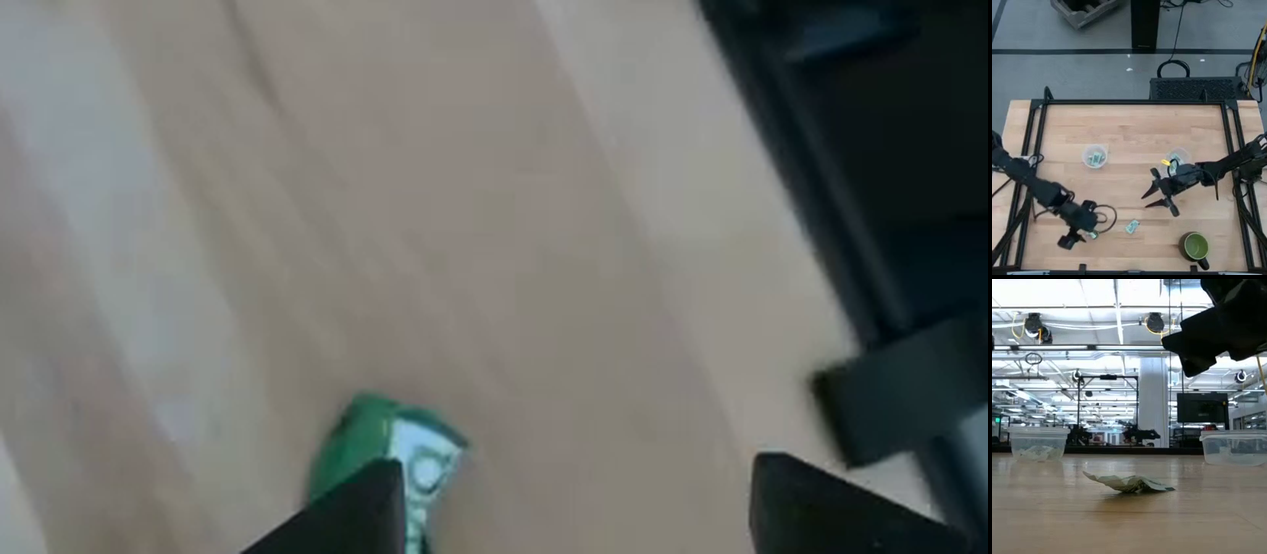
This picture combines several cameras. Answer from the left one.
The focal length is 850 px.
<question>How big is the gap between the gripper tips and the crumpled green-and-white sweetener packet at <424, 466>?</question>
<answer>5.6 centimetres</answer>
